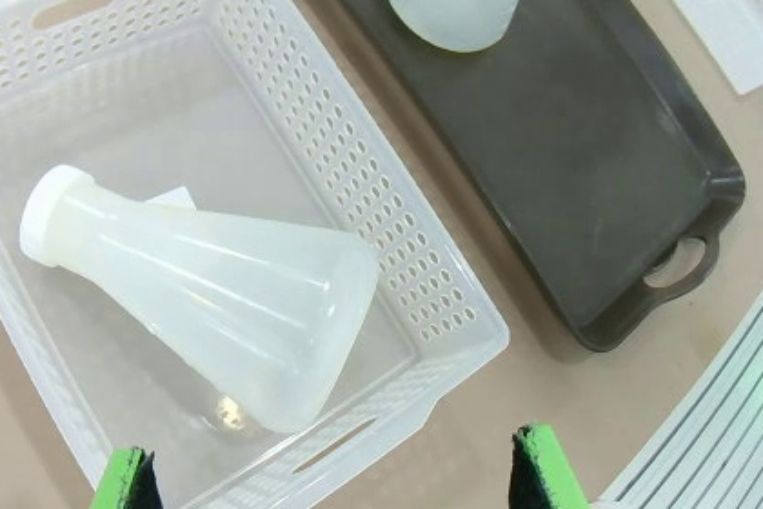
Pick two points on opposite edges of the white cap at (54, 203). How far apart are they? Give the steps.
Actual size ≈ 5.0 cm
Edge pixels: (30, 257), (72, 166)
Apparent size = sqrt((72 - 30)^2 + (257 - 166)^2) = 100 px
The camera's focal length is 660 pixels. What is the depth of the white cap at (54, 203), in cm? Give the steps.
Distance from the camera = focal length * actual size / apparent size = 660 * 5.0 / 100 = 33.0 cm
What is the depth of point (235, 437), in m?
0.351
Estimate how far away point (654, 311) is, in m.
0.467
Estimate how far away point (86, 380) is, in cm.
33.6
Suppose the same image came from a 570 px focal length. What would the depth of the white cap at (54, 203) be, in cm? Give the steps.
Distance from the camera = focal length * actual size / apparent size = 570 * 5.0 / 100 = 28.5 cm
